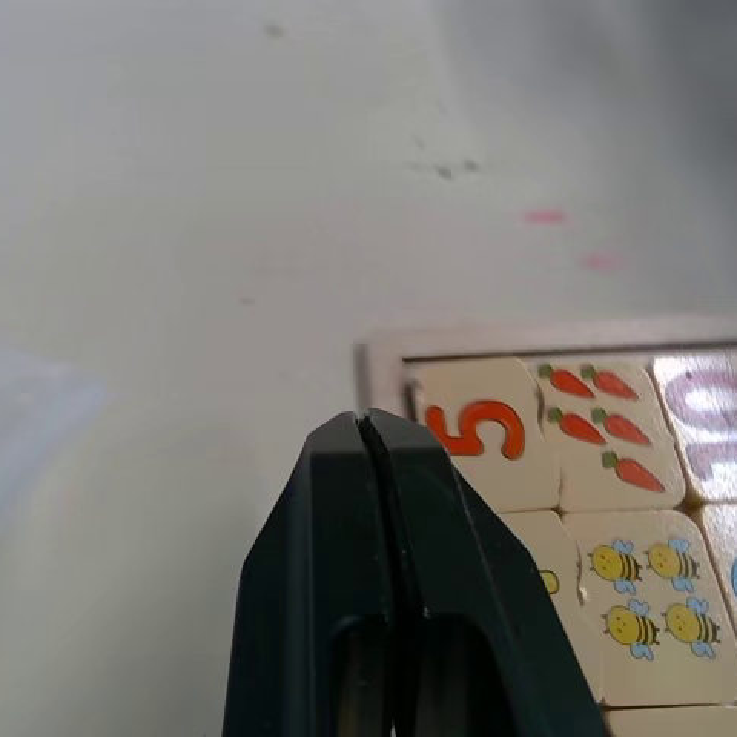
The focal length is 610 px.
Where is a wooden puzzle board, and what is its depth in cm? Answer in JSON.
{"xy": [630, 446], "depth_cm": 13.4}
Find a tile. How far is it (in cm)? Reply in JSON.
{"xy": [670, 653], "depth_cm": 11.3}
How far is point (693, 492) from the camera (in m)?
0.128
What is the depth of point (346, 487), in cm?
7.3
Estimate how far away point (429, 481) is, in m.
0.074
